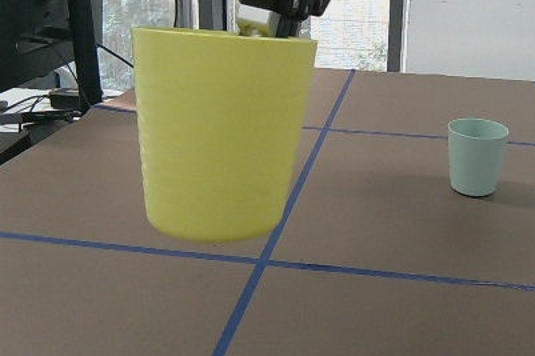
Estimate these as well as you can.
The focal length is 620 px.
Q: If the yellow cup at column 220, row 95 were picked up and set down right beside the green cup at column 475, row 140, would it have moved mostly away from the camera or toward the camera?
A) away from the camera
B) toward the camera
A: A
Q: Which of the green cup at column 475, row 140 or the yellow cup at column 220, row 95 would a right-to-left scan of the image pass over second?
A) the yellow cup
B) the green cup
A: A
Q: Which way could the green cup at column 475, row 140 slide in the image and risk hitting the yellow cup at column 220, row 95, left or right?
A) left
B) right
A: A
